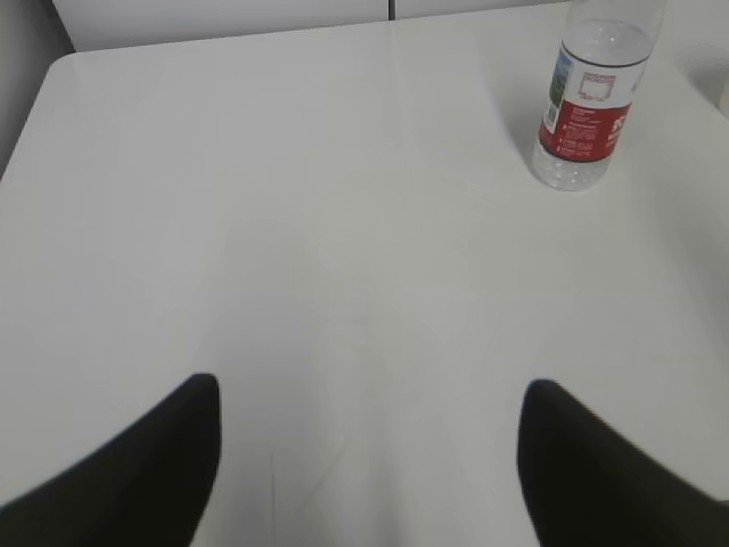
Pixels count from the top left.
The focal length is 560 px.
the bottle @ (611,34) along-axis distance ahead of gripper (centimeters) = 31.1
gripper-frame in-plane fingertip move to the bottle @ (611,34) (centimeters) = 16.3 to the right and 7.4 up
